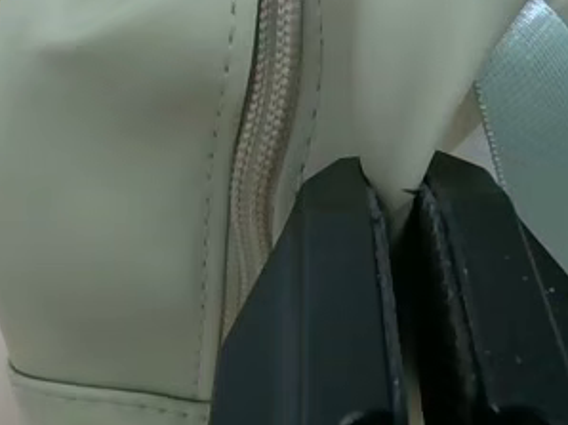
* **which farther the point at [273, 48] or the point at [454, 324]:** The point at [273, 48]
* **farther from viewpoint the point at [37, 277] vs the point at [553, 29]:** The point at [37, 277]
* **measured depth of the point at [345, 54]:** 10 cm
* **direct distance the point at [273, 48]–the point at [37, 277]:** 6 cm
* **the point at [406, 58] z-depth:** 9 cm
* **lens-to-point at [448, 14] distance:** 9 cm
